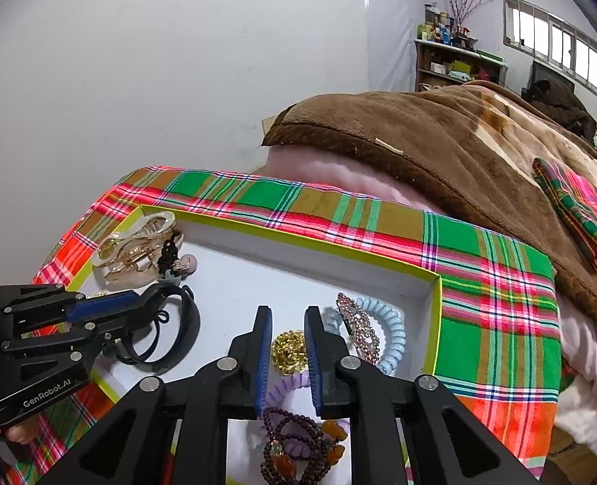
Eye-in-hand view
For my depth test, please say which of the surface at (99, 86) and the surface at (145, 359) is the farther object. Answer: The surface at (99, 86)
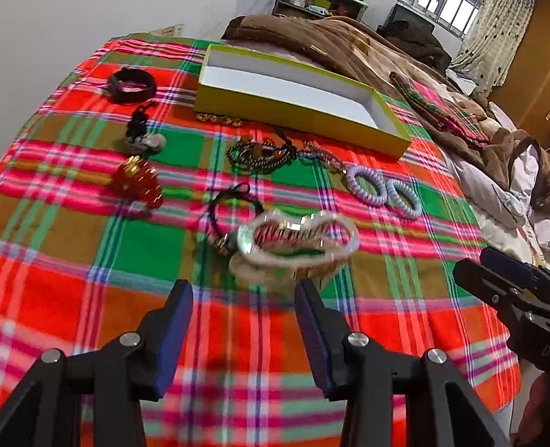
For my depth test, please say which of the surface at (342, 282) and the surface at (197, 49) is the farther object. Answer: The surface at (197, 49)
